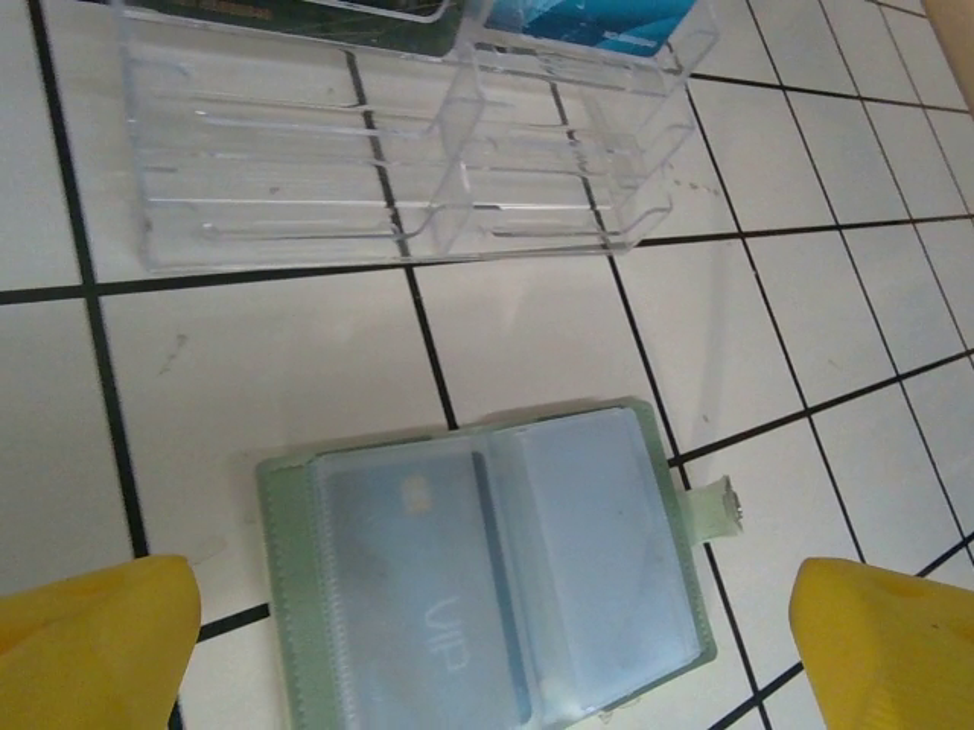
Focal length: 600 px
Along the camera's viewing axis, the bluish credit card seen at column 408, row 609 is 0.181 metres out.
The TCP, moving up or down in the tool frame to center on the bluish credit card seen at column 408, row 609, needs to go 0.073 metres down.
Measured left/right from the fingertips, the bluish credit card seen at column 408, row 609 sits 0.025 metres to the left.
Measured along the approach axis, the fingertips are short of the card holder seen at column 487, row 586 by 0.073 metres.
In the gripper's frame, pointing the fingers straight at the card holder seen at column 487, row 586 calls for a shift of 0.001 metres to the left and 0.076 metres down.
